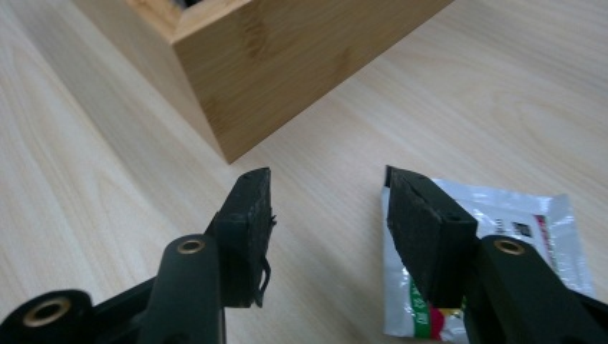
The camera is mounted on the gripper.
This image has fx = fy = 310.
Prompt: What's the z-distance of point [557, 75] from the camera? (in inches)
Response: 7.3 in.

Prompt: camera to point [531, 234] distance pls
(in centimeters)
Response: 13.7 cm.

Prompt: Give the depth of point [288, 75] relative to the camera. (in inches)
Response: 5.9 in.

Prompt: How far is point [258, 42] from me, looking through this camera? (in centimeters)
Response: 12.3 cm.

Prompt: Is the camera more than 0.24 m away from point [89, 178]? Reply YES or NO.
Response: NO.

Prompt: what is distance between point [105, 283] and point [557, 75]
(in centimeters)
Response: 26.4 cm.

